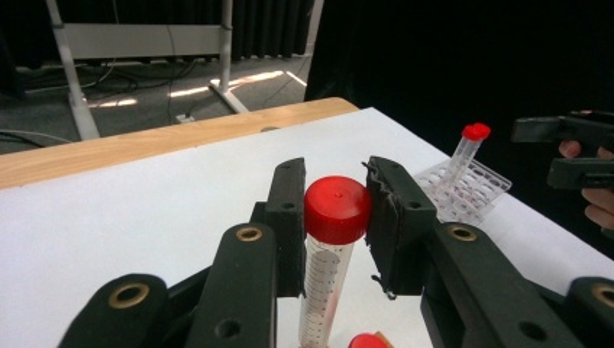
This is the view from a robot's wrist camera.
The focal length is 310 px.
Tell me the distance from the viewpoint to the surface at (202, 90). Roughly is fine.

1.90m

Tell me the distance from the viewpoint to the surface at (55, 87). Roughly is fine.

1.62m

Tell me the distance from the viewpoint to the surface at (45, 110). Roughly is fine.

1.46m

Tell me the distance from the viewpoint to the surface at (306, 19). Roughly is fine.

2.52m

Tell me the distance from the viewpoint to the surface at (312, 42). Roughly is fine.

2.78m

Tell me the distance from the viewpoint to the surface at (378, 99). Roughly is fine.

1.45m

